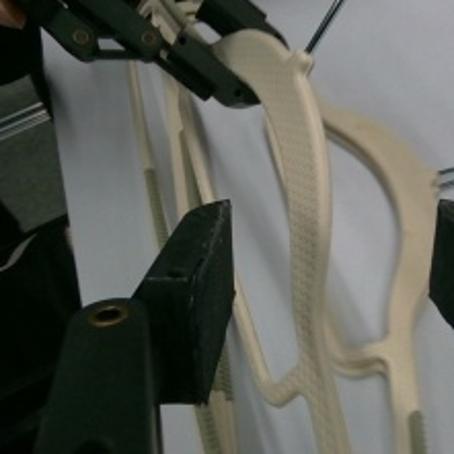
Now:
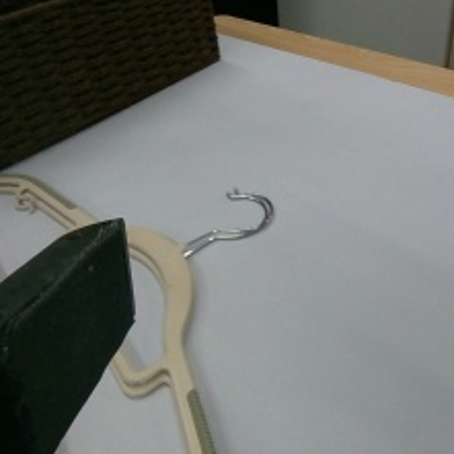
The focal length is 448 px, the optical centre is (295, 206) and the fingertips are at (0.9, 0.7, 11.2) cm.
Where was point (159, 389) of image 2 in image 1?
[371, 376]
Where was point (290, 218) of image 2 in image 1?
out of view
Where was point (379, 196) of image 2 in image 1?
out of view
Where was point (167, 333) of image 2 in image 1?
[392, 306]
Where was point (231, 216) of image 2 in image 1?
out of view
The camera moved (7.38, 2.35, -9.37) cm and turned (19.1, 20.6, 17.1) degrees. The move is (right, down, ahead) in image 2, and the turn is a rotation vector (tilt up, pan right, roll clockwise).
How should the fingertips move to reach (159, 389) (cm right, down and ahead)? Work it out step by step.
Match in image 1: (371, 376)
Lens distortion: small
Corrected for the turn = (371, 376) rotated by (-19.1, -20.6, -17.1) degrees = (289, 561)
Parallax in y = 561 - 389 = 172 px
Pixels from centre = 561 - 206 = 355 px
Depth = (focal length × move down - pixels from centre × move ahead) / parallax = (448 × 2.35 - 355 × (-9.37)) / 172 = (1052.8 - (-3326.35)) / 172 = 4379.15 / 172 = 25.5 cm
Right of the camera = (x - centre x) × depth / focal length = (159 - 295) × 25.5 / 448 = -7.7 cm
Down from the camera = (y - centre y) × depth / focal length = (389 - 206) × 25.5 / 448 = 10.4 cm
Offset = (right, down, depth) - fingertips = (-7.7, 10.4, 25.5) - (0.9, 0.7, 11.2) = (-8.6, 9.7, 14.3) cm
If I closed now, would that point be between the fingertips? no
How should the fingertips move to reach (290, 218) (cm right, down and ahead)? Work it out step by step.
Match in image 1: out of view, so can't triangulate
Depth by eye ≈ 34.4 cm
Right of the camera = (x - centre x) × depth / focal length = (290 - 295) × 34.4 / 448 = -0.4 cm
Down from the camera = (y - centre y) × depth / focal length = (218 - 206) × 34.4 / 448 = 0.9 cm
Offset = (right, down, depth) - fingertips = (-0.4, 0.9, 34.4) - (0.9, 0.7, 11.2) = (-1.3, 0.2, 23.2) cm
If I closed now, would that point be between the fingertips? no
